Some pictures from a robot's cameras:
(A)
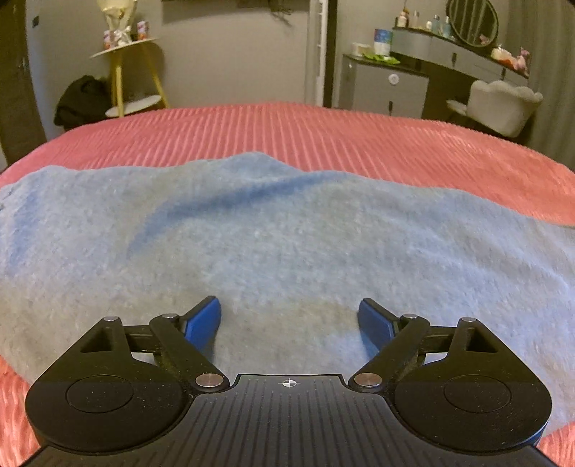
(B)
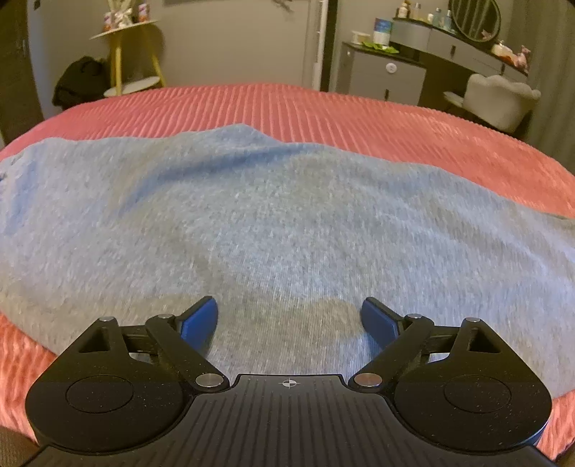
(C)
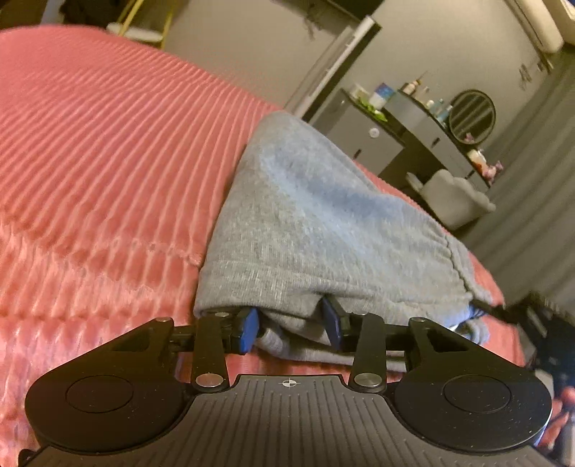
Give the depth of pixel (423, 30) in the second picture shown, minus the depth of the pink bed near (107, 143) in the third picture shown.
75.7 cm
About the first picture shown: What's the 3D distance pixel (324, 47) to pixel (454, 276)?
145.3 cm
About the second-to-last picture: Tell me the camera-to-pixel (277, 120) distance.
35.7 cm
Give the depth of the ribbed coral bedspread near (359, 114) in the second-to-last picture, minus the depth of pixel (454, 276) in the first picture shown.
20.6 cm
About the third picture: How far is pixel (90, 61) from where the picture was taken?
24.6 cm
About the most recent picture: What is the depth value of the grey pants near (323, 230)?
18.7 cm
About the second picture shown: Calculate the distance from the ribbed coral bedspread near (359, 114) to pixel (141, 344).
43.8 cm
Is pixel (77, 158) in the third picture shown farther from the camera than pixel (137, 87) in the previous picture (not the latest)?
No
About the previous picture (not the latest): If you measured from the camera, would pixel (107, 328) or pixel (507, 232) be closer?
Pixel (107, 328)
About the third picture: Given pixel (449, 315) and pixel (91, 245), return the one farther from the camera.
Pixel (449, 315)
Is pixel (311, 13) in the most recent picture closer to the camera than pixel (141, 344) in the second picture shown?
No
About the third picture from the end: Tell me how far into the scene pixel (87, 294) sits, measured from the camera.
16.6 cm
